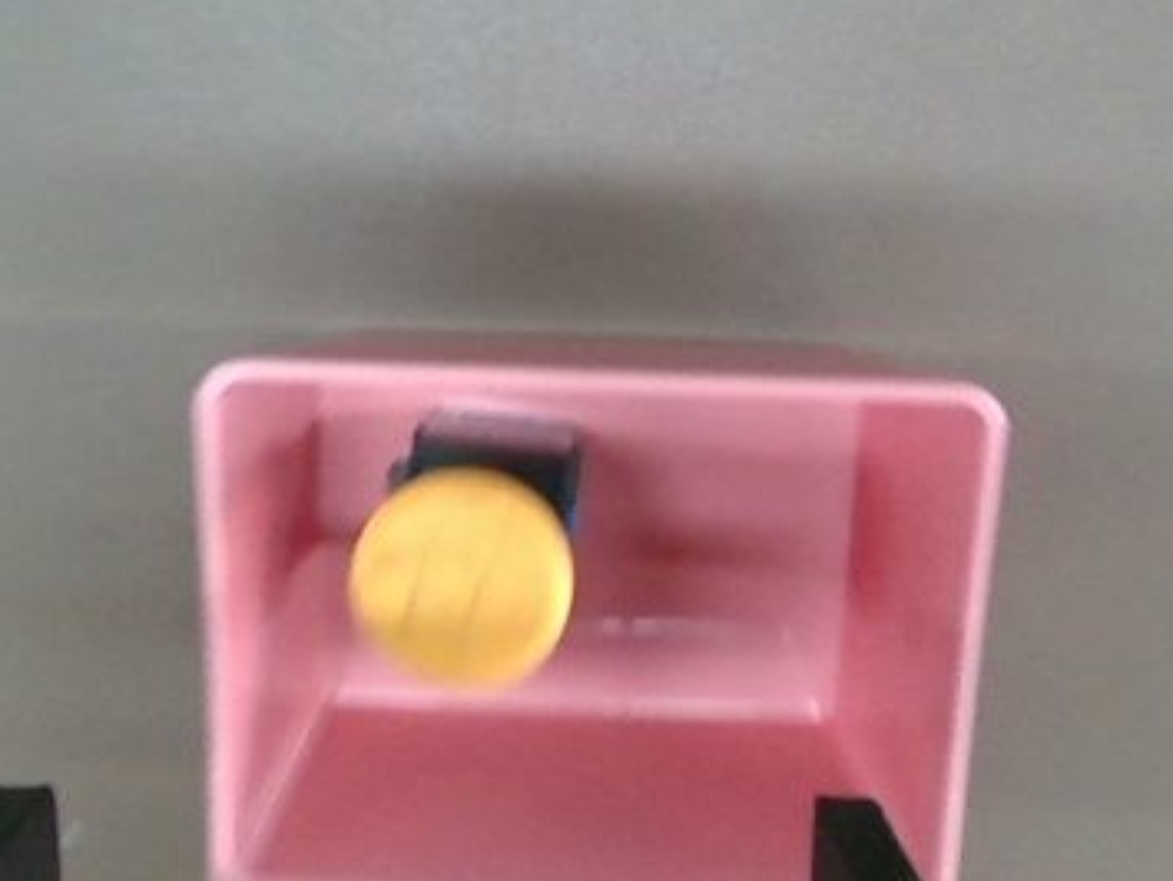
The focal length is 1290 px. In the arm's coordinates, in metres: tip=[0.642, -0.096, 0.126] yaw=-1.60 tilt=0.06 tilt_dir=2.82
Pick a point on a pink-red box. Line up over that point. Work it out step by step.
Pink-red box: at (926, 624)
Where the gripper would land: (472, 644)
Gap right in the image ≈ 0.088 m
Gap up in the image ≈ -0.008 m
Image right, in the arm's axes = (cos(yaw), sin(yaw)) = (cos(-1.60), sin(-1.60)) = (-0.029, -1.000)
Image up, in the arm's axes = (-sin(yaw), cos(yaw)) = (1.000, -0.029)
Move = gap right * image right + gap up * image up = 0.088 * (-0.029, -1.000) + (-0.008) * (1.000, -0.029) = (-0.011, -0.088) m
New position = tip + move = (0.642, -0.096) + (-0.011, -0.088) = (0.631, -0.184) m
Distance to move = sqrt((-0.011)^2 + (-0.088)^2) = 0.089 m
Lined up before moving (within 0.02 m)? 0.089 >= 0.02, so no
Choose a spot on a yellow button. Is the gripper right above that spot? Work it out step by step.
Yellow button: at (458, 577)
Where the gripper would land: (472, 644)
Gap right in the image ≈ -0.002 m
Gap up in the image ≈ 0.012 m
Image right, in the arm's axes = (cos(yaw), sin(yaw)) = (cos(-1.60), sin(-1.60)) = (-0.029, -1.000)
Image up, in the arm's axes = (-sin(yaw), cos(yaw)) = (1.000, -0.029)
Move = gap right * image right + gap up * image up = -0.002 * (-0.029, -1.000) + 0.012 * (1.000, -0.029) = (0.012, 0.002) m
New position = tip + move = (0.642, -0.096) + (0.012, 0.002) = (0.654, -0.094) m
Distance to move = sqrt(0.012^2 + 0.002^2) = 0.012 m
Lined up (within 0.02 m)? 0.012 < 0.02, so yes
